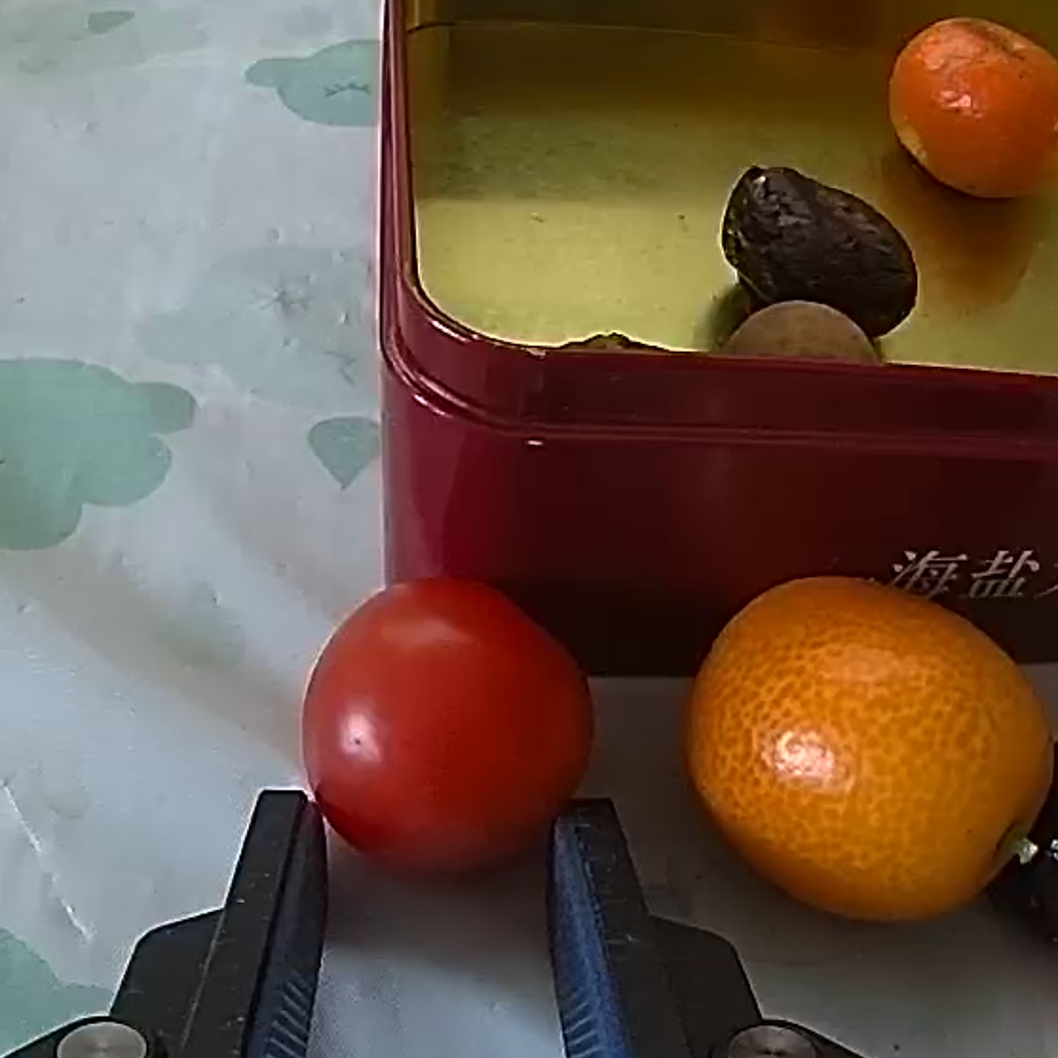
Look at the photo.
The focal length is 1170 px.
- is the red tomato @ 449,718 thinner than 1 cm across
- No
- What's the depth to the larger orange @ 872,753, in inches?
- Approximately 4.2 in
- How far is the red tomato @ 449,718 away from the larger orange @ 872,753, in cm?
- Approximately 4.2 cm
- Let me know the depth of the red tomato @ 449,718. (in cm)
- Approximately 11.4 cm
